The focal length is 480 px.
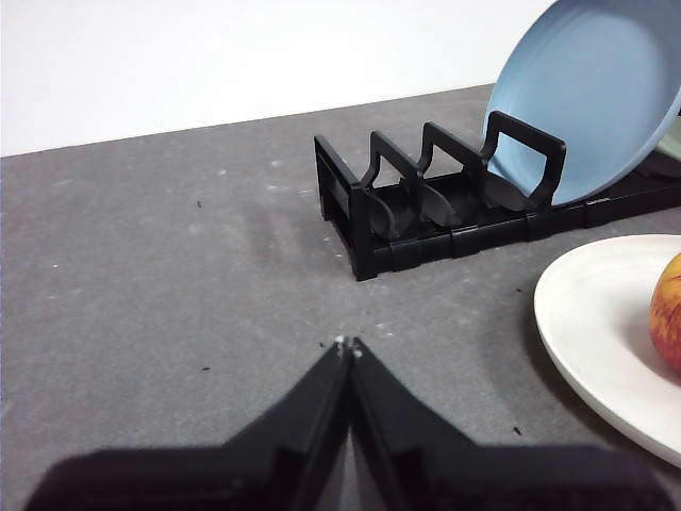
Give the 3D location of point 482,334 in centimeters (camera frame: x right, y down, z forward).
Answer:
(8.6, 5.0, 31.0)

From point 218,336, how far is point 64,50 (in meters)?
0.544

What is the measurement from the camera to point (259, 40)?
2.309 ft

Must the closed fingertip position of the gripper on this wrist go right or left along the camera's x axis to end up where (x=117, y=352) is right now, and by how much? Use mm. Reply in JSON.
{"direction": "left", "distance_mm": 152}

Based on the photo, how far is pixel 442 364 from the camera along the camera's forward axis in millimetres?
291

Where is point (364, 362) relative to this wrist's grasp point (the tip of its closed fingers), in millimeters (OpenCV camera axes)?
(3, -5, -11)

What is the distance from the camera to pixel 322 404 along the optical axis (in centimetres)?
9.2

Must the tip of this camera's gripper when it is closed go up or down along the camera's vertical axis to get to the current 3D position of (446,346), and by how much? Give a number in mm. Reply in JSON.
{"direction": "down", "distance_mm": 27}

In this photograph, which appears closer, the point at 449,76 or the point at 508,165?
the point at 508,165

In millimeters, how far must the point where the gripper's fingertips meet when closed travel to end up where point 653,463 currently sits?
189

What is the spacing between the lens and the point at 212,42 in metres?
0.688

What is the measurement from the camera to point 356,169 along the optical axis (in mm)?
562

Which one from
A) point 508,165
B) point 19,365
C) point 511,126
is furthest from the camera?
point 508,165

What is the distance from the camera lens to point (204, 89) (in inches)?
28.31

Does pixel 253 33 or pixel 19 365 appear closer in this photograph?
pixel 19 365

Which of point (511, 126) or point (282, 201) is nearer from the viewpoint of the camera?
point (511, 126)

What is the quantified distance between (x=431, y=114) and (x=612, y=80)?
339mm

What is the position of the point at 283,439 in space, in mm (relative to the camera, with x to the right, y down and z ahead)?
(-11, 30, 80)

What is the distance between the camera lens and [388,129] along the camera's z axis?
673mm

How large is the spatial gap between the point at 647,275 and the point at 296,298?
0.246m

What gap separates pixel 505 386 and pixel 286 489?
23.7 centimetres

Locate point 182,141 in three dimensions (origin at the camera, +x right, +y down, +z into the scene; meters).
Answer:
(-0.235, -0.163, 0.686)

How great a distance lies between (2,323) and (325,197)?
268 mm

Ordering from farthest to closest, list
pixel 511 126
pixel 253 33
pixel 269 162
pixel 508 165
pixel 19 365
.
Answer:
pixel 253 33 → pixel 269 162 → pixel 508 165 → pixel 511 126 → pixel 19 365

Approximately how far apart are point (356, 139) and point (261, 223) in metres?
0.244

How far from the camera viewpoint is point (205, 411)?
0.272 metres

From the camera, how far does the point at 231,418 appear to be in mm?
266
